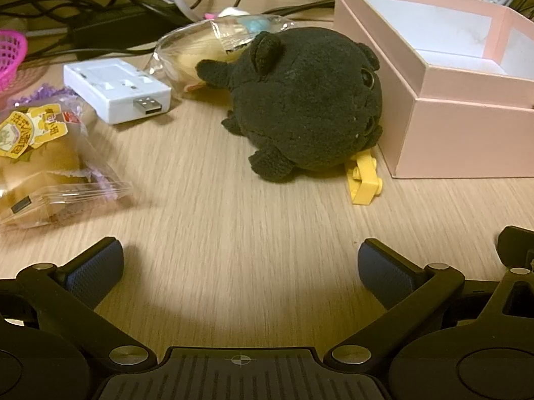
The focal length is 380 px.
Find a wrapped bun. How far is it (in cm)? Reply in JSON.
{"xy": [36, 168], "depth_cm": 15.7}
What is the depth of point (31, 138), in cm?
16.5
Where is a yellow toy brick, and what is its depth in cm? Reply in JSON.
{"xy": [364, 180], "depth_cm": 17.6}
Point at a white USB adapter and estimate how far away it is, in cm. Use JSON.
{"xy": [117, 90], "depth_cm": 23.0}
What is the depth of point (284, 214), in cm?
17.7
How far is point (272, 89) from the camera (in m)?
0.17
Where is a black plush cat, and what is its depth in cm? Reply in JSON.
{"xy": [309, 103], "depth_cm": 16.0}
